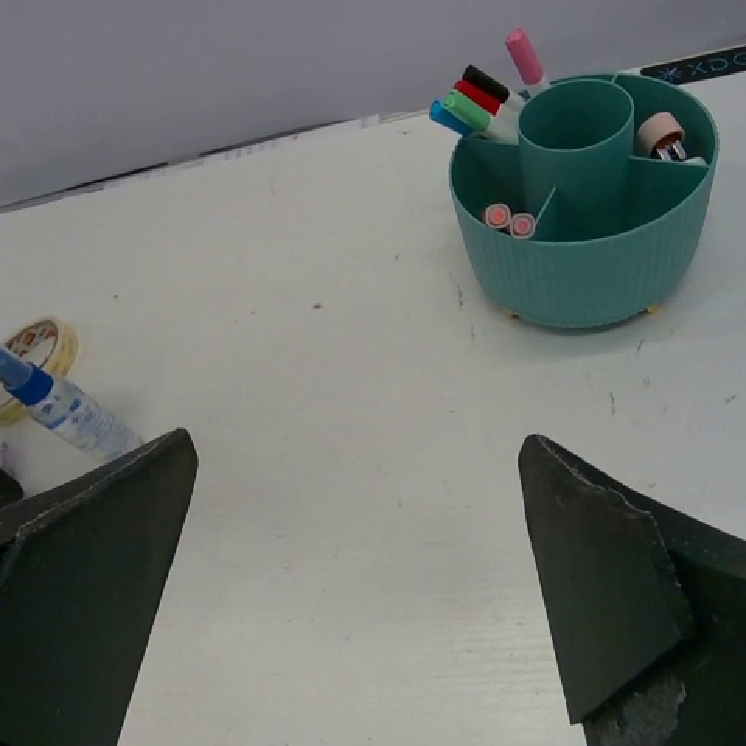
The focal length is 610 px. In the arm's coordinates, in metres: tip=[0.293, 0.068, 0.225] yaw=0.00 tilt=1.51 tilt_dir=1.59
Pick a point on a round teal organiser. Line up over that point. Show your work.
Round teal organiser: at (620, 213)
Spot straight below the gripper: (488, 642)
Gap right in the picture ≈ 0.108 m
Gap up in the picture ≈ 0.214 m
Picture right, in the arm's axes = (cos(yaw), sin(yaw)) = (cos(0.00), sin(0.00)) = (1.000, 0.000)
Picture up, in the arm's axes = (-sin(yaw), cos(yaw)) = (0.000, 1.000)
Move = gap right × picture right + gap up × picture up = 0.108 × (1.000, 0.000) + 0.214 × (0.000, 1.000) = (0.108, 0.214) m
Goal = tip + move = (0.293, 0.068) + (0.108, 0.214) = (0.401, 0.282) m
Distance to move = √(0.108² + 0.214²) = 0.240 m
Lined up before moving (within 0.02 m)? 0.240 ≥ 0.02, so no
